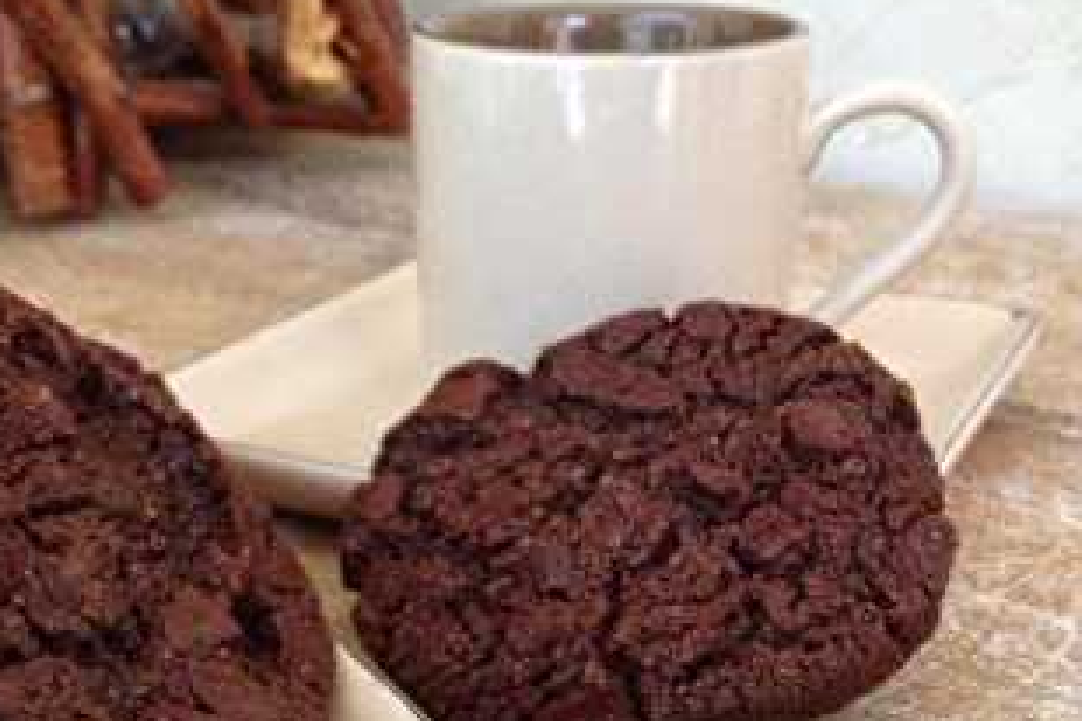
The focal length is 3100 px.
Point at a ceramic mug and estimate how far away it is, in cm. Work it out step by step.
Location: (632, 166)
Edge pixels: (421, 187), (968, 138)
Size in the image = √((968 − 421)² + (187 − 138)²) = 549 px
Physical size ≈ 8.9 cm
Depth = focal length × physical size / size in the image = 3100 × 8.9 / 549 = 50.3 cm
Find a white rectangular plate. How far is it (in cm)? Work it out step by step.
Location: (379, 372)
Edge pixels: (183, 400), (1031, 351)
Size in the image = √((1031 − 183)² + (400 − 351)²) = 849 px
Physical size ≈ 14.6 cm
Depth = focal length × physical size / size in the image = 3100 × 14.6 / 849 = 53.3 cm
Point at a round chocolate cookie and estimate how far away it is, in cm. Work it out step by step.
Location: (653, 533)
Edge pixels: (344, 575), (940, 491)
Size in the image = √((940 − 344)² + (575 − 491)²) = 602 px
Physical size ≈ 8.4 cm
Depth = focal length × physical size / size in the image = 3100 × 8.4 / 602 = 43.3 cm
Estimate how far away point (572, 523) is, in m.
0.43
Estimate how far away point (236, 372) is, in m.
0.53
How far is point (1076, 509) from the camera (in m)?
0.50
